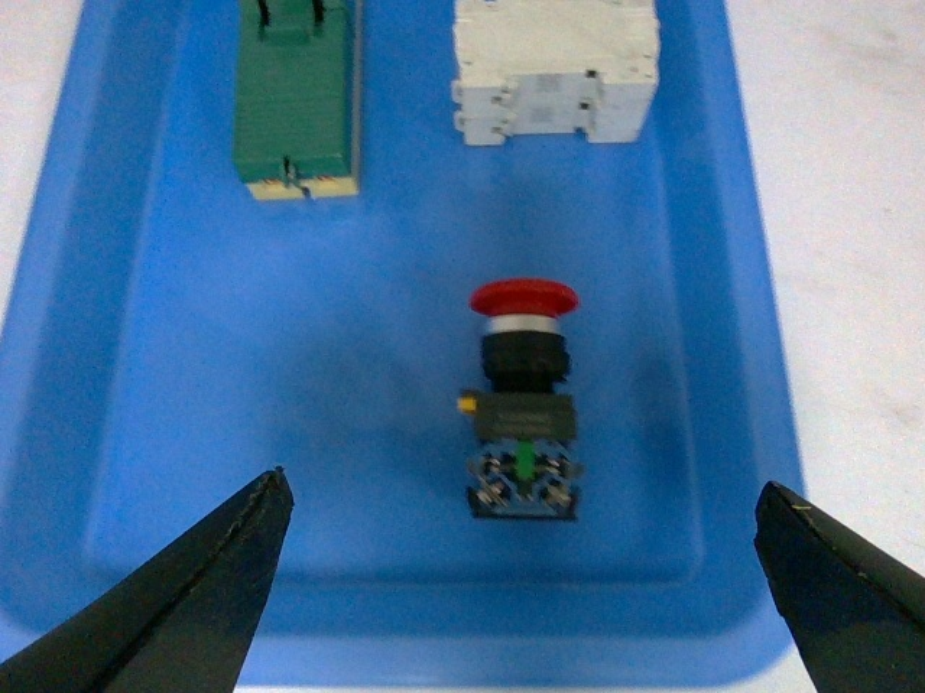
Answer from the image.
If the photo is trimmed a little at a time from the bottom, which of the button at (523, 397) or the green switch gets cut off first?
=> The button
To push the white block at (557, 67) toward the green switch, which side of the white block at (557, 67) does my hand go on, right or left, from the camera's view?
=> Right
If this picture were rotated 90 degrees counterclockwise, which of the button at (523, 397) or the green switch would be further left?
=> The green switch
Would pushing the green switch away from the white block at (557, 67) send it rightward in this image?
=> No
